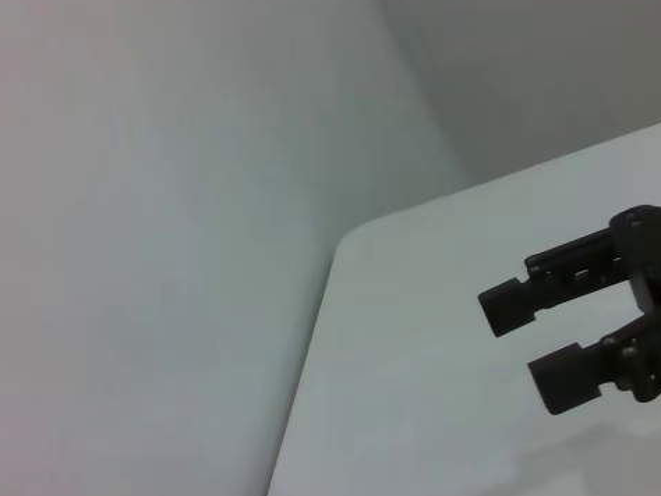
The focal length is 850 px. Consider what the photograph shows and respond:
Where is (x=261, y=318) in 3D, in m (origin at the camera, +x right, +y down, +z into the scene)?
(-0.040, 0.041, 0.487)

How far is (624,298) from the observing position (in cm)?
42.4

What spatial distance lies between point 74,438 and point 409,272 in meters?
0.25

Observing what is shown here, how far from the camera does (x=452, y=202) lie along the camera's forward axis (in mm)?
577

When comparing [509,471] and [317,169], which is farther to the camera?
[317,169]

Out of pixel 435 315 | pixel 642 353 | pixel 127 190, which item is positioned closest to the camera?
pixel 642 353

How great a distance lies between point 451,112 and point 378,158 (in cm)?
19.2

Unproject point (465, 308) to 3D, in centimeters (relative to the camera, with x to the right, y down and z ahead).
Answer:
(7.6, 3.4, 47.9)

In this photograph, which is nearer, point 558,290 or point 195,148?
point 558,290

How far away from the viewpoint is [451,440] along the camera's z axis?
1.321ft

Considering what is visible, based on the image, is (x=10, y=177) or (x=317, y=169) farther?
(x=317, y=169)

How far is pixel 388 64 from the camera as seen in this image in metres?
0.78

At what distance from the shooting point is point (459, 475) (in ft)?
1.26

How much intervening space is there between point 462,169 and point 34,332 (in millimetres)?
636

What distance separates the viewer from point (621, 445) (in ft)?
1.17

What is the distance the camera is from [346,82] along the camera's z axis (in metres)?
0.69

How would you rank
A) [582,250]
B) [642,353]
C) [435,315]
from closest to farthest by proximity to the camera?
[642,353], [582,250], [435,315]

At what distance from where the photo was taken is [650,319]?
26.6cm

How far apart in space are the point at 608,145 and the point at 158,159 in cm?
28.6

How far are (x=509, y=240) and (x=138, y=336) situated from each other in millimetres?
235

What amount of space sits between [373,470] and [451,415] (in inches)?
1.85

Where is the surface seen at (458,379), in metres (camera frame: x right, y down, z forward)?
(0.066, 0.068, 0.434)

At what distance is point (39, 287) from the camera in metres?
0.34
